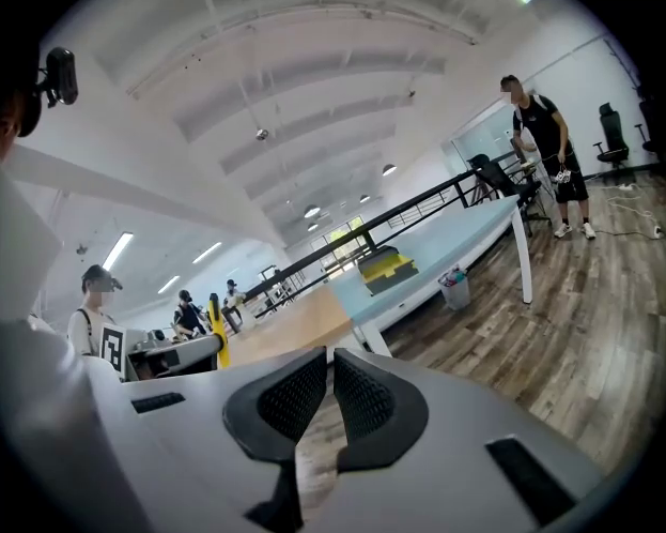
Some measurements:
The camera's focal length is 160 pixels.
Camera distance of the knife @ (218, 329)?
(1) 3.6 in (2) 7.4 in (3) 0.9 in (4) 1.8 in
(2)

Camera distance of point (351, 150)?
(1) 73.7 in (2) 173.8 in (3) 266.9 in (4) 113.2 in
(2)

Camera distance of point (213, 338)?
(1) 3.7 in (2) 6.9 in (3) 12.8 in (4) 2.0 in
(2)

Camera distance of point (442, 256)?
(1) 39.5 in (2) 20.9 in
(2)

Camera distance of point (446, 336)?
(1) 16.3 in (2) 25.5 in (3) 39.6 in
(3)

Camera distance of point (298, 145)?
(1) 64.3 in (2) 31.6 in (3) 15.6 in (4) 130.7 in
(4)

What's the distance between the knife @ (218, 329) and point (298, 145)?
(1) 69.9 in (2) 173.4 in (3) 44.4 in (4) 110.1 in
(2)

